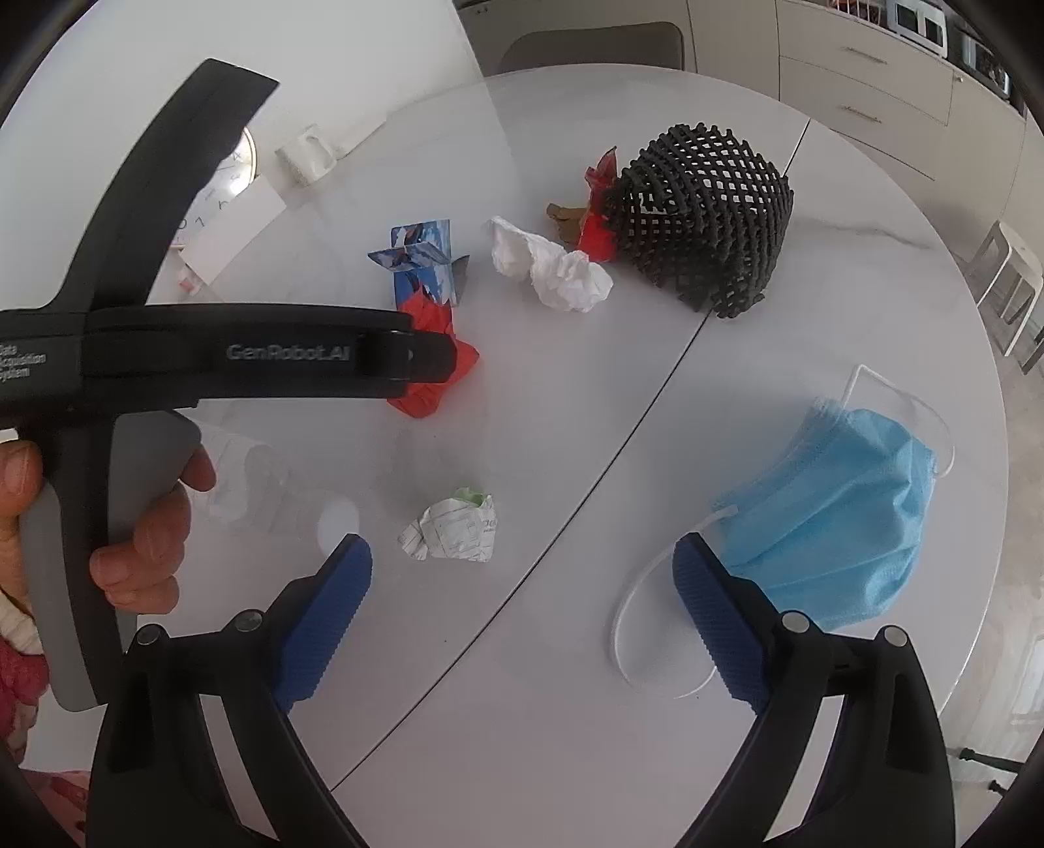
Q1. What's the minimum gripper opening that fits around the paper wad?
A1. 2.4 cm

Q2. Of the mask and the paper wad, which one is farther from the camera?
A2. The paper wad

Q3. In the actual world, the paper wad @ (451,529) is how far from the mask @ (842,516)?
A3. 14.6 cm

